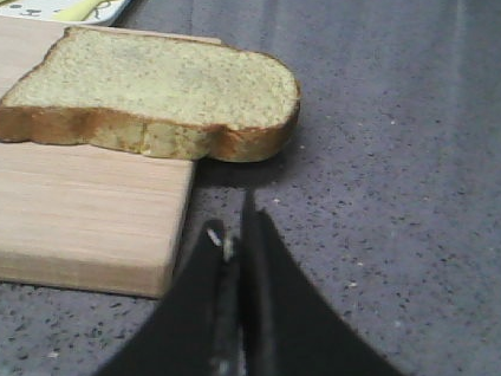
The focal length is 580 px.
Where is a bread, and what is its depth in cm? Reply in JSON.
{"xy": [154, 95], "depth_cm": 28.9}
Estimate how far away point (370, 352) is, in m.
0.07
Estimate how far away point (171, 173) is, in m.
0.26
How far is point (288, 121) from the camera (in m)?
0.28
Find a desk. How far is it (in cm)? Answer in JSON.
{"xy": [420, 187], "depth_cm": 29.9}
